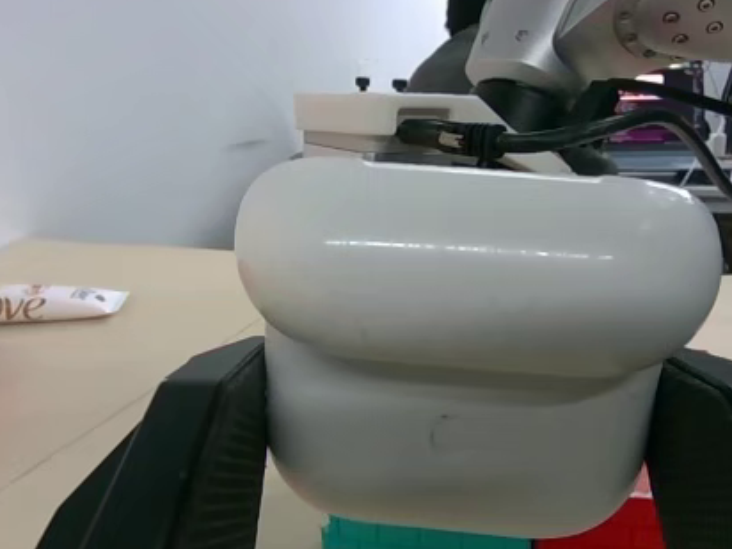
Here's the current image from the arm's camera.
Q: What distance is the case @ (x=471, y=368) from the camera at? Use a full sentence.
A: Along the camera's viewing axis, the case @ (x=471, y=368) is 8.0 cm out.
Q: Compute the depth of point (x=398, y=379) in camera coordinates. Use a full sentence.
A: Point (x=398, y=379) sits 8.4 cm from the camera.
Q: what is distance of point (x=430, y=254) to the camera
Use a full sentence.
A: The range from the camera to point (x=430, y=254) is 7.5 cm.
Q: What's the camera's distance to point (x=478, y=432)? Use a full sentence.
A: Point (x=478, y=432) lies at roughly 8.4 cm from the camera.
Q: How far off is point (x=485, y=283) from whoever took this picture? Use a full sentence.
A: The camera sees point (x=485, y=283) at a depth of 7.4 cm.
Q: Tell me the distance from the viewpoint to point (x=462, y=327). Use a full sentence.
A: The distance between the lens and point (x=462, y=327) is 7.5 cm.
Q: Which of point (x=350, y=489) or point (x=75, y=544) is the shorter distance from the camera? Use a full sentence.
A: Of the two, point (x=350, y=489) and point (x=75, y=544), the one nearest the camera is point (x=75, y=544).
